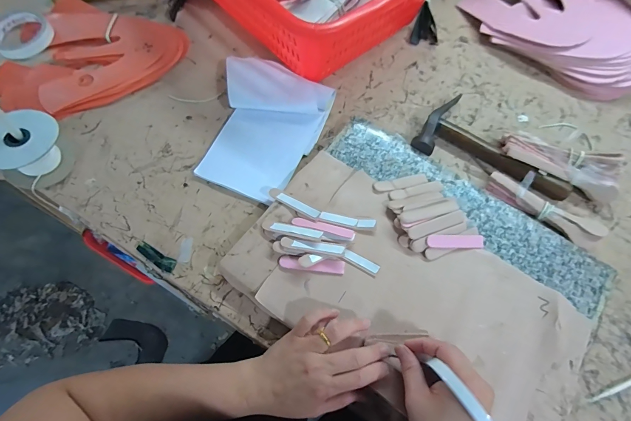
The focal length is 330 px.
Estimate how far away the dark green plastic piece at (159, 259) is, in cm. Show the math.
Opposite edges: (136, 246), (174, 268)
True size ≈ 5.5 cm
Apparent size = √((174 - 136)² + (268 - 246)²) = 44 px
Depth = focal length × true size / apparent size = 330 × 5.5 / 44 = 41.2 cm
